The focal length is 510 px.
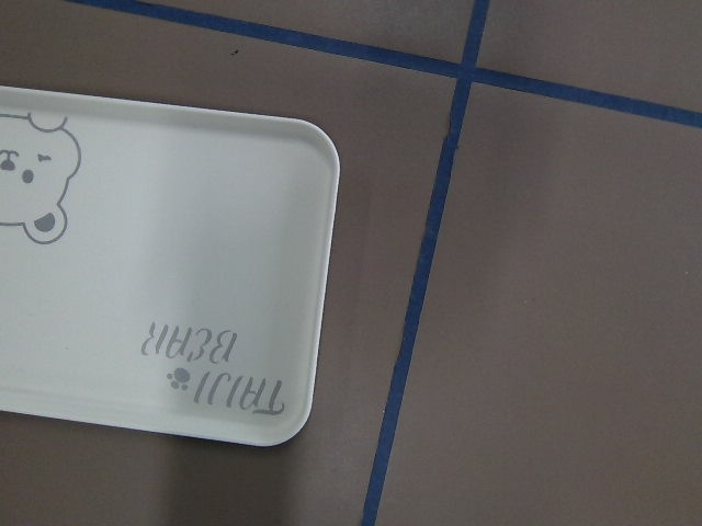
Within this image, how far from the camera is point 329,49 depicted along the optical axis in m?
0.35

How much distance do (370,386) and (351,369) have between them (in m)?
0.02

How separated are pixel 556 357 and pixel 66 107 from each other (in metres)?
0.38

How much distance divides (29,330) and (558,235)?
0.38 metres

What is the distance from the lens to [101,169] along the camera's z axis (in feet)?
1.17

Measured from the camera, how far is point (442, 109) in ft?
1.15

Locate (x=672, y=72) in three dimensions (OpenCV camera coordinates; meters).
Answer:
(0.219, -0.129, 0.345)

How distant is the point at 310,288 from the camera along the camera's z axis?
35.3 centimetres

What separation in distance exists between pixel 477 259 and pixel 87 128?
0.943 feet

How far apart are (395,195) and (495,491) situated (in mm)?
219

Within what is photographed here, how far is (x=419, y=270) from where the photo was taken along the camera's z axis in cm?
35.2

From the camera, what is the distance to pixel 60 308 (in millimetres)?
358

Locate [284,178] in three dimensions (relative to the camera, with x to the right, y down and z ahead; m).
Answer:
(-0.047, -0.058, 0.352)

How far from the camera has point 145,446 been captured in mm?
360

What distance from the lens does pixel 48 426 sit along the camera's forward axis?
36.1 centimetres

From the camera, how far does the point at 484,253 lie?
0.35m

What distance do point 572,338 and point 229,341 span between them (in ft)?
0.78

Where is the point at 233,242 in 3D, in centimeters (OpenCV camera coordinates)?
(-8.3, -1.3, 35.4)
